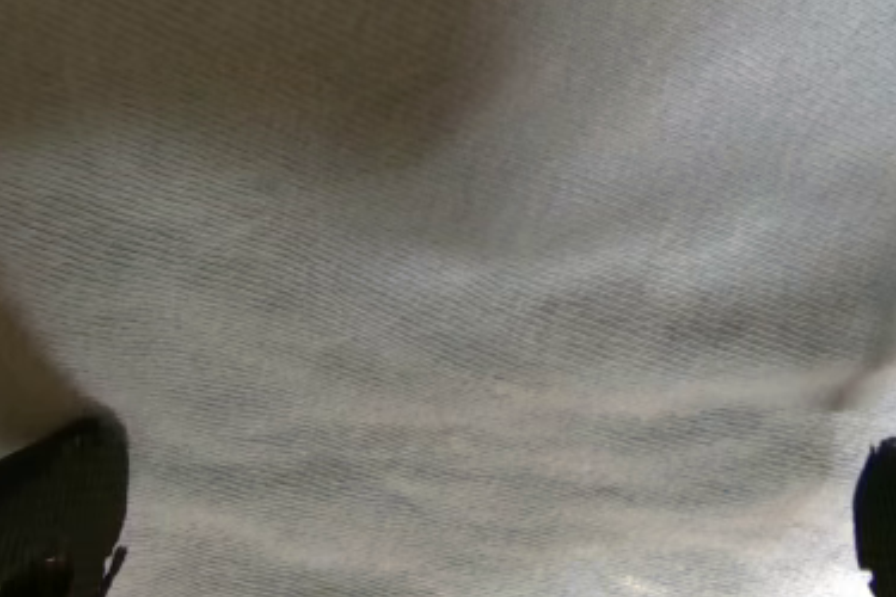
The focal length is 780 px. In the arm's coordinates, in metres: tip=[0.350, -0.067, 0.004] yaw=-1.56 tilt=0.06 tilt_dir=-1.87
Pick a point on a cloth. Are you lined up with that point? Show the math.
Cloth: pixel (555, 137)
Spot straight below the gripper: (486, 422)
Error right in the picture: about 0.007 m
Error up in the picture: about 0.041 m
Picture right, in the arm's axes = (cos(yaw), sin(yaw)) = (cos(-1.56), sin(-1.56)) = (0.011, -1.000)
Picture up, in the arm's axes = (-sin(yaw), cos(yaw)) = (1.000, 0.011)
Move = error right * picture right + error up * picture up = 0.007 * (0.011, -1.000) + 0.041 * (1.000, 0.011) = (0.041, -0.007) m
Target = tip + move = (0.350, -0.067) + (0.041, -0.007) = (0.391, -0.074) m
Length of the move = sqrt(0.041^2 + (-0.007)^2) = 0.042 m
Lined up (within 0.02 m)? 0.042 >= 0.02, so no
